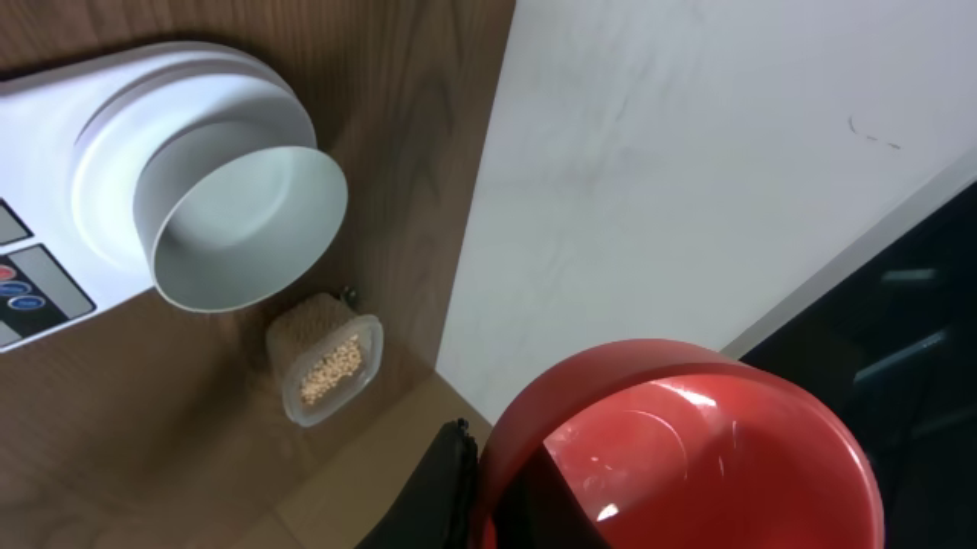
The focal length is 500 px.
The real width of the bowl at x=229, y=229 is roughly 11.3cm.
